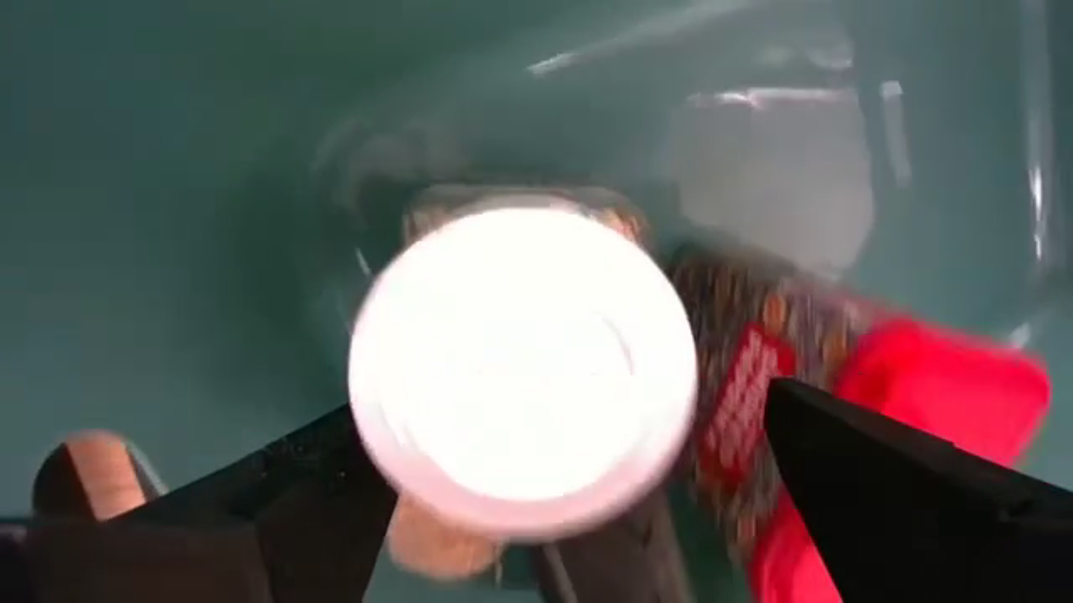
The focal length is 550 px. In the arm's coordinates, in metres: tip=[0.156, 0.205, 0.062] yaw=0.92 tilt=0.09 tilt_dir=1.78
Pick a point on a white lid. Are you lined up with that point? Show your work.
White lid: pixel (523, 357)
Where the gripper would land: (560, 307)
Gap right in the picture ≈ -0.015 m
Gap up in the picture ≈ 0.024 m (measured parallel to the ground, though from here the point appears below the landing spot)
Picture right, in the arm's axes = (cos(yaw), sin(yaw)) = (cos(0.92), sin(0.92)) = (0.606, 0.796)
Picture up, in the arm's axes = (-sin(yaw), cos(yaw)) = (-0.796, 0.606)
Move = gap right · picture right + gap up · picture up = -0.015 · (0.606, 0.796) + 0.024 · (-0.796, 0.606) = (-0.028, 0.003) m
New position = tip + move = (0.156, 0.205) + (-0.028, 0.003) = (0.128, 0.208) m
Length of the move = √((-0.028)² + 0.003²) = 0.028 m
Lined up (within 0.02 m)? 0.028 ≥ 0.02, so no
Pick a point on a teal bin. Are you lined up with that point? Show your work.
Teal bin: pixel (825, 131)
Where the gripper would land: (560, 307)
Gap right in the picture ≈ 0.082 m
Gap up in the picture ≈ 0.055 m
Picture right, in the arm's axes = (cos(yaw), sin(yaw)) = (cos(0.92), sin(0.92)) = (0.606, 0.796)
Picture up, in the arm's axes = (-sin(yaw), cos(yaw)) = (-0.796, 0.606)
Move = gap right · picture right + gap up · picture up = 0.082 · (0.606, 0.796) + 0.055 · (-0.796, 0.606) = (0.006, 0.099) m
New position = tip + move = (0.156, 0.205) + (0.006, 0.099) = (0.162, 0.304) m
Length of the move = √(0.006² + 0.099²) = 0.099 m
Lined up (within 0.02 m)? 0.099 ≥ 0.02, so no
